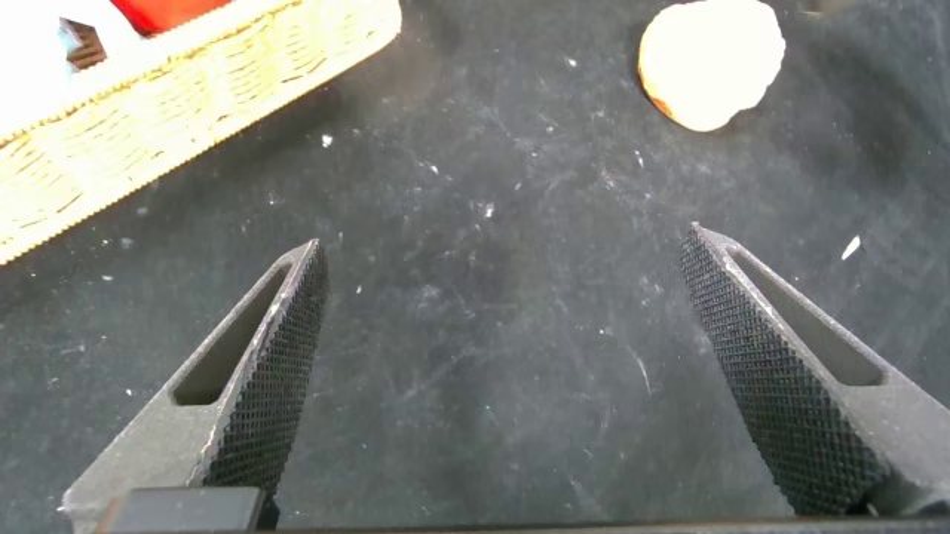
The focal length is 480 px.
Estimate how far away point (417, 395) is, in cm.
21.6
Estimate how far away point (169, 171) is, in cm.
22.6
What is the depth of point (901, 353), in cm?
27.7
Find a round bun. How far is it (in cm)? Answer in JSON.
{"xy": [714, 43], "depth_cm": 26.7}
